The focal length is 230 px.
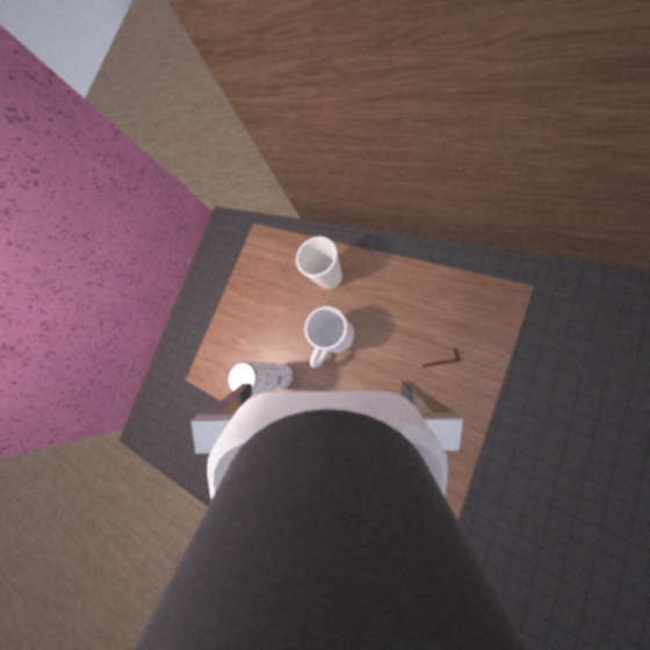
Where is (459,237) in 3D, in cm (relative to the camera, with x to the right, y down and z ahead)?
(47.9, -31.3, 80.6)

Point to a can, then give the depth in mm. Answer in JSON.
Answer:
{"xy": [260, 376], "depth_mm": 354}

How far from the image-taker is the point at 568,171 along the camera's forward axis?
482 mm

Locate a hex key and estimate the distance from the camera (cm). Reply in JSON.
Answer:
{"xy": [446, 361], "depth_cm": 38.9}

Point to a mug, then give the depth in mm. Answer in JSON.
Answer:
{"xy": [327, 333], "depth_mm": 460}

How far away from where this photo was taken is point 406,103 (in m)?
0.461

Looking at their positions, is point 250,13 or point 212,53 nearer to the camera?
point 250,13

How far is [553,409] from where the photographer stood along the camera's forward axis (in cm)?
34.1

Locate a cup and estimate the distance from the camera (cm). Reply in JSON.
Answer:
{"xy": [318, 261], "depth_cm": 46.3}

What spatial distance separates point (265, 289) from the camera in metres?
0.528

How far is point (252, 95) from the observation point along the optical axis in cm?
55.4

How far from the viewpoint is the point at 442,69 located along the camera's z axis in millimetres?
393

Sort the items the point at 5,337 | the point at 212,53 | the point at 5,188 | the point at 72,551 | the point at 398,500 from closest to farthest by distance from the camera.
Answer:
the point at 398,500
the point at 5,188
the point at 5,337
the point at 212,53
the point at 72,551

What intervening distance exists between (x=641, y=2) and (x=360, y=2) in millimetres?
357

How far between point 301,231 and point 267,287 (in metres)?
0.153

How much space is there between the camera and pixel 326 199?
846 mm

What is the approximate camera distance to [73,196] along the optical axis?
42.6cm

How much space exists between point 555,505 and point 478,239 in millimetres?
750

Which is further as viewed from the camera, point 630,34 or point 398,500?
point 630,34

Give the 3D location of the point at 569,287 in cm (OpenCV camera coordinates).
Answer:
(39.4, -6.1, 36.4)

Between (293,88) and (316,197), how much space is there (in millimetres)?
359
